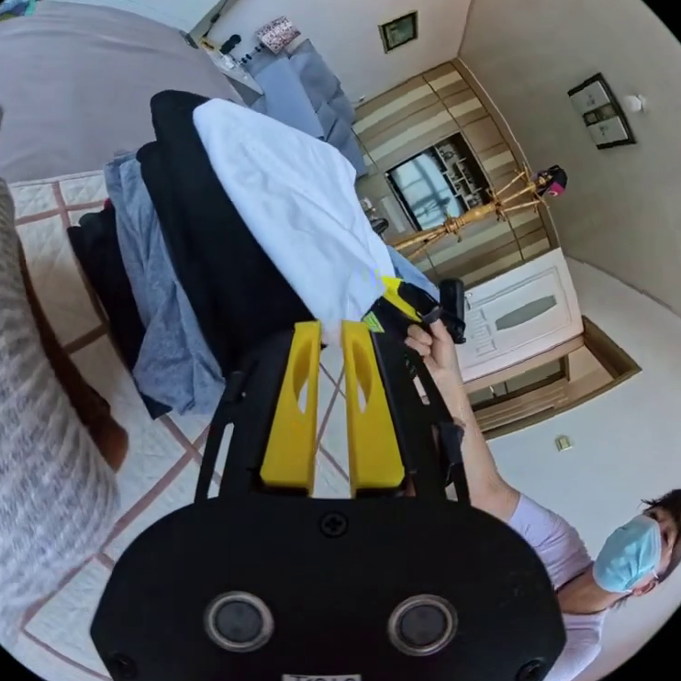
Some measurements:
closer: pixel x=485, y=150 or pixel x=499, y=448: pixel x=499, y=448
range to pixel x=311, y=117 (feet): 5.4
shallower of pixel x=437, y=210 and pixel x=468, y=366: pixel x=468, y=366
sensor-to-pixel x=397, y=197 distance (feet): 12.8
